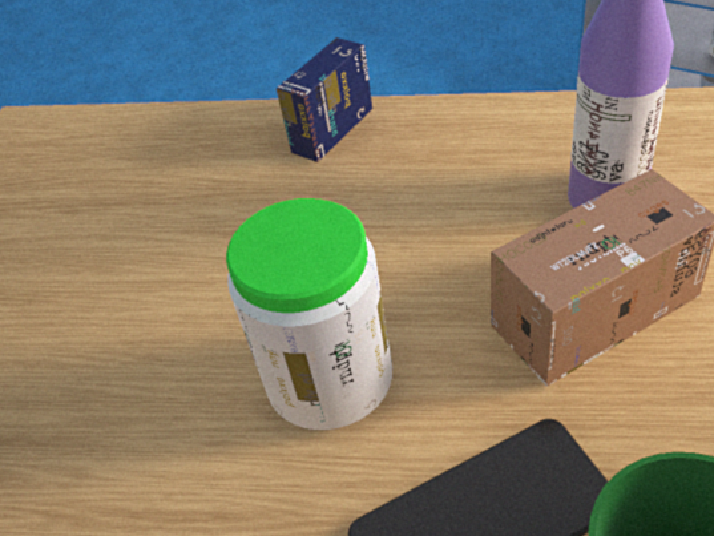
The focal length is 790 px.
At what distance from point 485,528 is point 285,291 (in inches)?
6.85

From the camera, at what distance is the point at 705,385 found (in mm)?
493

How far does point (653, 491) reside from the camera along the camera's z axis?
1.200 ft

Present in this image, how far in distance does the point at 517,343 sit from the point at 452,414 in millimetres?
64

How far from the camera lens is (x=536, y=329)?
1.581 ft

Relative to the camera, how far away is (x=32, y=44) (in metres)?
2.50

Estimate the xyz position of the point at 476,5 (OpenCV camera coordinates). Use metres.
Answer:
(0.360, -0.789, 2.350)

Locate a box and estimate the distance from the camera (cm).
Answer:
(326, 99), 66.7 cm

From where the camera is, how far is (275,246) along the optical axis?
440 mm

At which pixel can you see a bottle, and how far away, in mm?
(622, 65), 500 mm

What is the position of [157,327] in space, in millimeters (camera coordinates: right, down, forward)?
(-145, 43, 585)

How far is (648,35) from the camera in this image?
0.49 meters

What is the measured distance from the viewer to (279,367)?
1.507ft

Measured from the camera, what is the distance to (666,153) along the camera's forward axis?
64.4 cm
